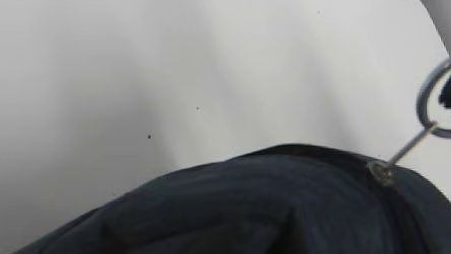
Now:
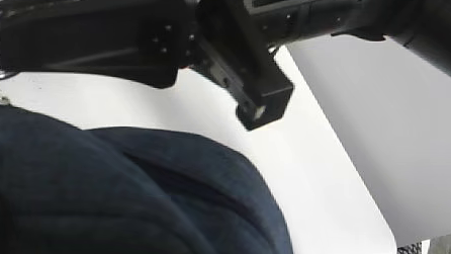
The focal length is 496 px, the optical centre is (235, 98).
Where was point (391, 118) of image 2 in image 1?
out of view
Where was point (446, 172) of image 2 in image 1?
out of view
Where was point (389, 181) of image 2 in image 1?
out of view
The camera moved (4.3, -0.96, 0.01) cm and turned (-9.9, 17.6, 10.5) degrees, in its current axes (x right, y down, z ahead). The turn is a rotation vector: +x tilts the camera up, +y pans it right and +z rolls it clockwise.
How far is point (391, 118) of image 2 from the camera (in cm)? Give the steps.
In image 1: out of view, so can't triangulate
Estimated depth ≈ 75.8 cm
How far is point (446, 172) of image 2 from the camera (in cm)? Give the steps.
In image 1: out of view, so can't triangulate
Estimated depth ≈ 74.3 cm
